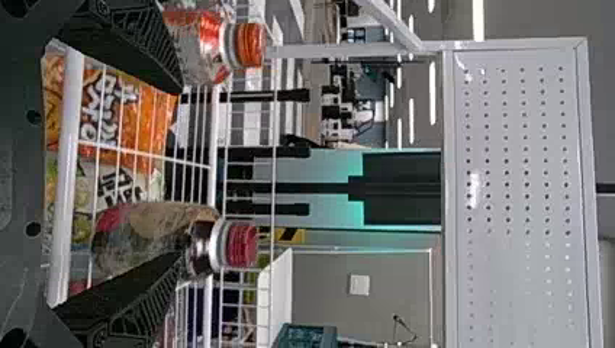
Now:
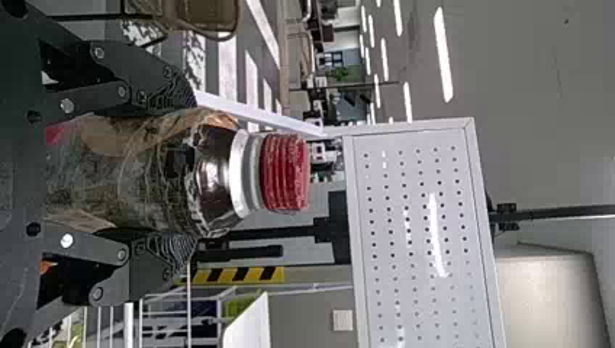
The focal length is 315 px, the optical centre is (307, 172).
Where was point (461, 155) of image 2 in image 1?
[569, 78]
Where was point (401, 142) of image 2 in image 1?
[503, 61]
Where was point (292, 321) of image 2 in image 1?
[309, 281]
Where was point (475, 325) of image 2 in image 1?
[568, 248]
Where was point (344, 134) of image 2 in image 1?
[444, 48]
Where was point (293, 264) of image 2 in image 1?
[314, 227]
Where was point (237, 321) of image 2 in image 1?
[269, 268]
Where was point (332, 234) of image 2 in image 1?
[367, 193]
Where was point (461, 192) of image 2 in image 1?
[566, 115]
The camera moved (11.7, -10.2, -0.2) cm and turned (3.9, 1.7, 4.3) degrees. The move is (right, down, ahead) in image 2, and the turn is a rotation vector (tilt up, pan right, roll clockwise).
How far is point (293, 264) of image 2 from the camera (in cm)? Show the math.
In image 1: (314, 227)
Lens distortion: small
Corrected for the turn = (314, 227) rotated by (-3.9, -1.7, -4.3) degrees = (310, 249)
Shift in x = 310 − 293 = 17 px
Pixels from centre = 310 − 307 = 3 px
Depth = (focal length × move right − pixels from centre × move ahead) / shift = (315 × 11.7 − 3 × (-0.2)) / 17 = (3685.5 − (-0.6)) / 17 = 3686.1 / 17 = 216.8 cm
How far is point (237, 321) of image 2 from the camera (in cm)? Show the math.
In image 1: (269, 268)
Lens distortion: small
Corrected for the turn = (269, 268) rotated by (-3.9, -1.7, -4.3) degrees = (267, 295)
Shift in x = 267 − 237 = 30 px
Pixels from centre = 267 − 307 = -40 px
Depth = (focal length × move right − pixels from centre × move ahead) / shift = (315 × 11.7 − (-40) × (-0.2)) / 30 = (3685.5 − 8) / 30 = 3677.5 / 30 = 122.6 cm
